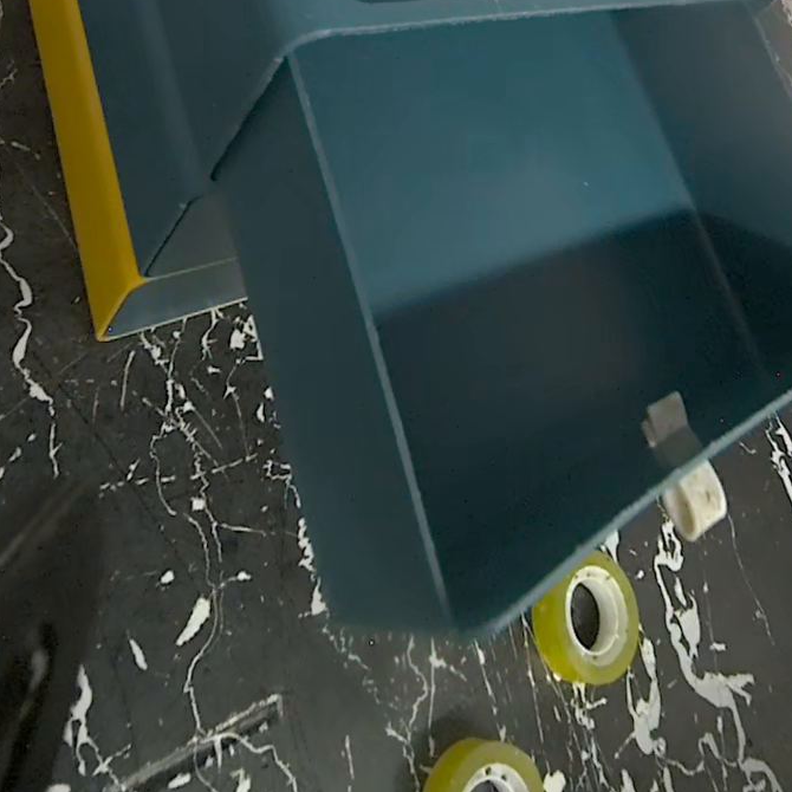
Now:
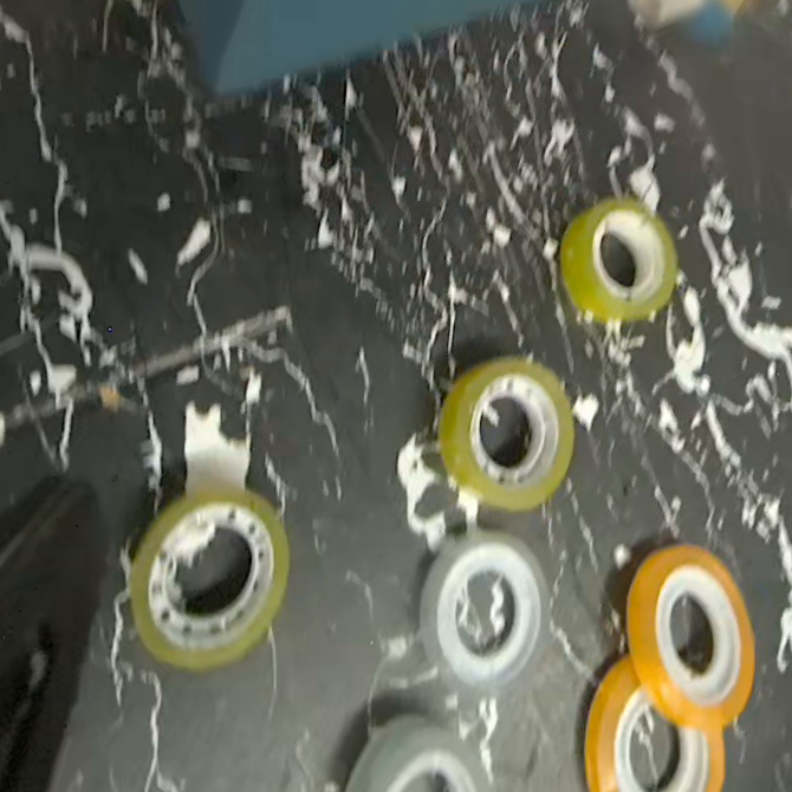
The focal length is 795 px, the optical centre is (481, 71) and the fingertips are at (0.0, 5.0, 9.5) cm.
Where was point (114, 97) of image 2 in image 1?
[127, 461]
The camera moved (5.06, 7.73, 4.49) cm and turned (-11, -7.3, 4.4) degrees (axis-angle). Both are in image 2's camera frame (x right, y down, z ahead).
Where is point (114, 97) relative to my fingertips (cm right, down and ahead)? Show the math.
Match in image 1: (127, 461)
Lens distortion: small, but non-square pixels can throw off triangulation
Depth: about 29.5 cm
Right of the camera = (x - centre x) * depth / focal length = (114 - 481) * 29.5 / 795 = -13.6 cm
Down from the camera = (y - centre y) * depth / focal length = (97 - 71) * 29.5 / 795 = 1.0 cm
Offset = (right, down, depth) - fingertips = (-13.6, 1.0, 29.5) - (0.0, 5.0, 9.5) = (-13.6, -4.0, 20.0) cm
Would the fingertips close on that exact spot? no
